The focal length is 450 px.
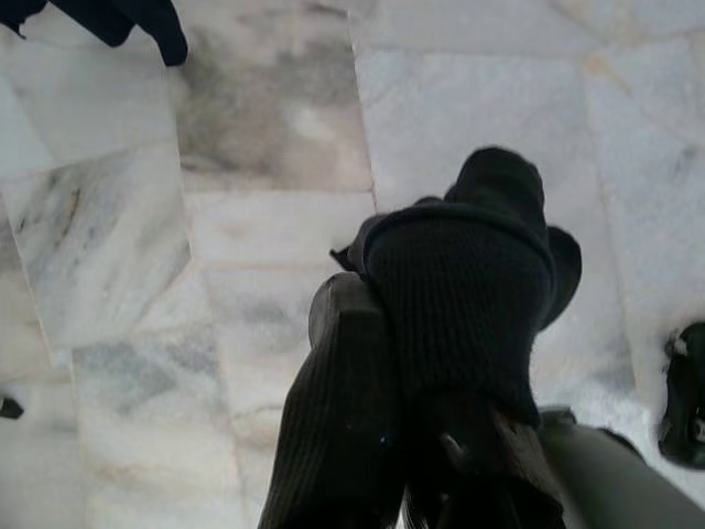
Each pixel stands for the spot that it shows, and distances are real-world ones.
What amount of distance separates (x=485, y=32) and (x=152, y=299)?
27.00 inches

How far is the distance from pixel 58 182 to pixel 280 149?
45.0 cm

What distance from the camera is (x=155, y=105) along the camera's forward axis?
2.580ft

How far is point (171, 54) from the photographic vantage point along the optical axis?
0.649 metres

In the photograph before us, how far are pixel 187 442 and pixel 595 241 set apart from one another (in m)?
0.704

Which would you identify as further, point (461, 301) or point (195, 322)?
point (195, 322)

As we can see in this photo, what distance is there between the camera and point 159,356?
2.491 ft

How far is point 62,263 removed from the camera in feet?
2.695

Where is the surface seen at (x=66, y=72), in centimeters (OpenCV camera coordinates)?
(-54.7, -36.6, 85.3)

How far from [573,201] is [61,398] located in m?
0.920

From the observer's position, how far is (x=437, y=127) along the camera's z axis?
67.4 centimetres

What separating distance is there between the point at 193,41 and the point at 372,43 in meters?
0.317

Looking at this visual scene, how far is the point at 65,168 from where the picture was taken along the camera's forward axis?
0.836 m

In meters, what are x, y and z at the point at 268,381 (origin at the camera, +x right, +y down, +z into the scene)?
(-0.135, 0.186, 0.708)

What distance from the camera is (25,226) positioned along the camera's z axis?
851 millimetres

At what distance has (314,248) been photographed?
69.8 centimetres

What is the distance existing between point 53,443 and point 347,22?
89.6 centimetres

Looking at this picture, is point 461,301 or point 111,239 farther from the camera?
point 111,239

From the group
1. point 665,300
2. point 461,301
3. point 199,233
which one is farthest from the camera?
point 199,233

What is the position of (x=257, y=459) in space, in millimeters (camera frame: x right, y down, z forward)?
(-153, 309, 710)

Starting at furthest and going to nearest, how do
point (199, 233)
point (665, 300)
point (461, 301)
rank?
point (199, 233) → point (665, 300) → point (461, 301)

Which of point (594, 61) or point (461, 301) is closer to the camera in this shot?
point (461, 301)

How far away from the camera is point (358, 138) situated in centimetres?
69.5
